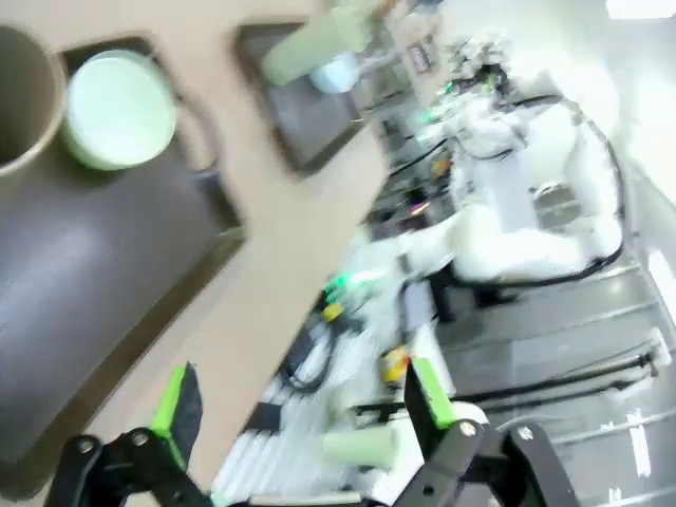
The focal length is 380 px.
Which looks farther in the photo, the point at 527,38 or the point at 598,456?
the point at 527,38

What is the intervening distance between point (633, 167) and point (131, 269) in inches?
173.73

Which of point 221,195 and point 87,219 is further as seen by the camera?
point 221,195

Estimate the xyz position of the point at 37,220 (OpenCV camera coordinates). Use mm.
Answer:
(-244, -35, 253)

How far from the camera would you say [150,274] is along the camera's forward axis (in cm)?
35.1

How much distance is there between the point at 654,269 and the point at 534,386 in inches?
148.13

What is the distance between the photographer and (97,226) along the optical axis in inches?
12.01

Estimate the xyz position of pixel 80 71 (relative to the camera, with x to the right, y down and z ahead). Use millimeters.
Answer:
(-215, -164, 251)

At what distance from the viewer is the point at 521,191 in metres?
2.219

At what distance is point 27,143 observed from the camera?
167mm

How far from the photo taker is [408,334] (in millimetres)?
1264

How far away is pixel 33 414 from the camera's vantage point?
216mm

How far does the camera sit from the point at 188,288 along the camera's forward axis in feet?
1.220

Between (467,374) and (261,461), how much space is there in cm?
320.1

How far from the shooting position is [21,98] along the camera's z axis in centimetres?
15.0

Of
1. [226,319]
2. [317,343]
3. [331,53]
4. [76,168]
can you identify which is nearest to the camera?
[76,168]

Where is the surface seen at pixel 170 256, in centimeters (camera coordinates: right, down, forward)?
(-16.7, -0.6, 37.7)

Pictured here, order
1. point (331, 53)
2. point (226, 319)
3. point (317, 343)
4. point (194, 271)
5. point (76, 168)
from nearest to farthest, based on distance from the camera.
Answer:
point (76, 168), point (194, 271), point (226, 319), point (331, 53), point (317, 343)

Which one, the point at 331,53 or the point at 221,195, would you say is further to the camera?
the point at 331,53

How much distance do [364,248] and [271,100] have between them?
545 millimetres

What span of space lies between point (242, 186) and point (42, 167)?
0.278 meters

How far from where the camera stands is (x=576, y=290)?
335.0 cm

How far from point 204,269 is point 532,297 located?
3.895m
